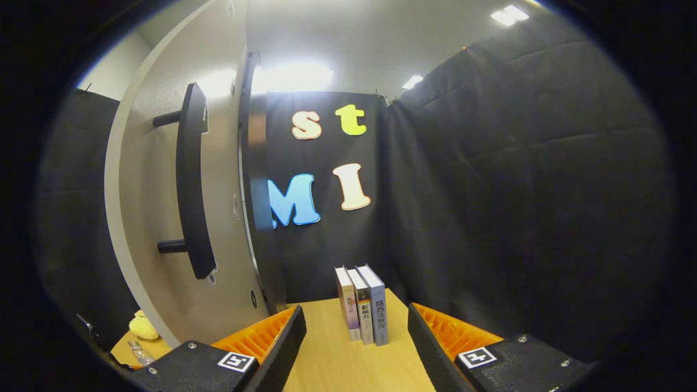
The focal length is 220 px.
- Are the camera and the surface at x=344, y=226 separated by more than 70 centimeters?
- Yep.
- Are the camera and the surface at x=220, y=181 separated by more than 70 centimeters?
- Nope.
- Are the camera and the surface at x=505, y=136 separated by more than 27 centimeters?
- Yep.
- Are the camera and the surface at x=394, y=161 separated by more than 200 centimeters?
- Nope.
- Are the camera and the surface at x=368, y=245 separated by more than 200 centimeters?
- Nope.
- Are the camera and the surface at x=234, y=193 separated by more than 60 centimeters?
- Nope.
